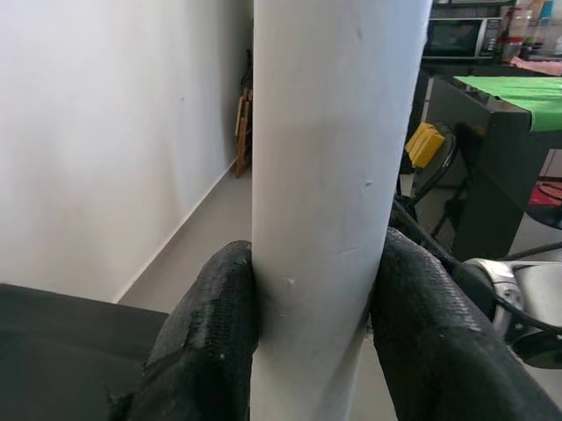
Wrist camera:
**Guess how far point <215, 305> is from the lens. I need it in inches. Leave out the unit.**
3

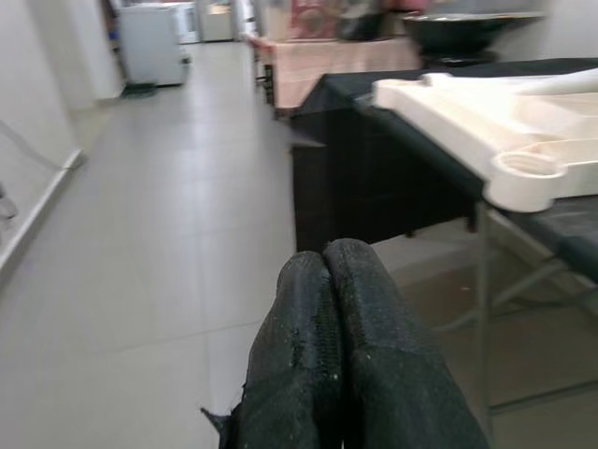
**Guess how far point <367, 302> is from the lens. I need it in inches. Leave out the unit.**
3

